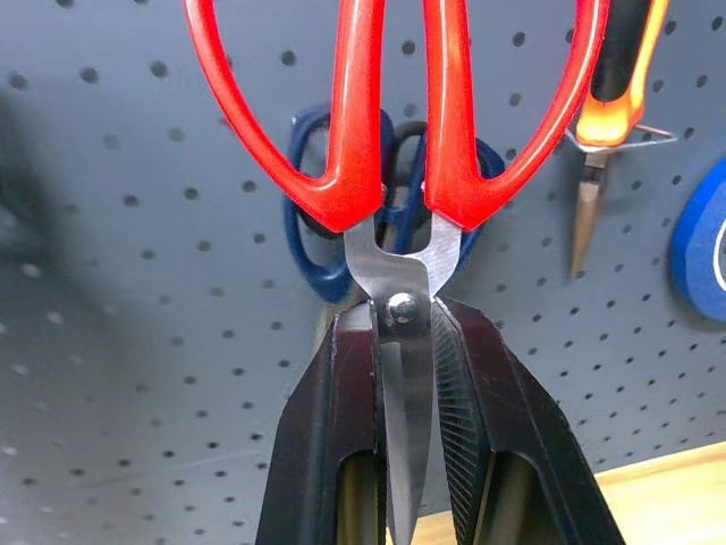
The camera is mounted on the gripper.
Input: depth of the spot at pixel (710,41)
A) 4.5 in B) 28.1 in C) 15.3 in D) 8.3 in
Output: D
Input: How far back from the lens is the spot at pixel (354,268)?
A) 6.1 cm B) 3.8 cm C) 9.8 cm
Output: C
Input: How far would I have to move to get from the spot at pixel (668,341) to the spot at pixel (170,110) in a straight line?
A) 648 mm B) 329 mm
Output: B
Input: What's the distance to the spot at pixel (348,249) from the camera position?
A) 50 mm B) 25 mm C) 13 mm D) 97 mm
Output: D
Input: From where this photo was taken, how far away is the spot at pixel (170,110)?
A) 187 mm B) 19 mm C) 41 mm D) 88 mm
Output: A
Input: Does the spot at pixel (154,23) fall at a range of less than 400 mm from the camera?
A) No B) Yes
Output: B
